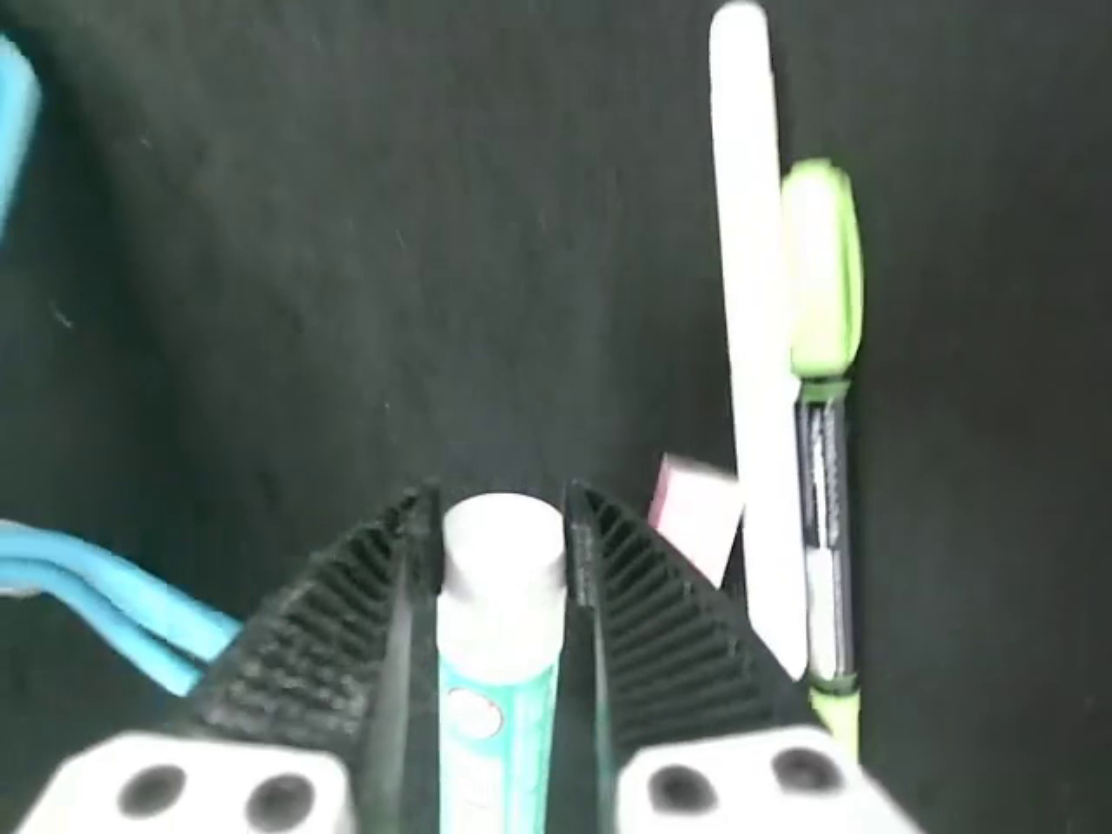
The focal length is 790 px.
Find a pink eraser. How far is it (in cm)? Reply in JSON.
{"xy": [697, 516], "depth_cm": 16.8}
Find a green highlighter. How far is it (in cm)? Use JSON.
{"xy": [822, 398], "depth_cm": 16.2}
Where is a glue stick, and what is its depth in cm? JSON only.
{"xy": [503, 608], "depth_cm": 12.5}
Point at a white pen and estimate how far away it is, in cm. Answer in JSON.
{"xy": [751, 313], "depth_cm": 16.4}
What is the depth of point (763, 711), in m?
0.086
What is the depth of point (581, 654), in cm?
18.0
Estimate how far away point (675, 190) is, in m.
0.168
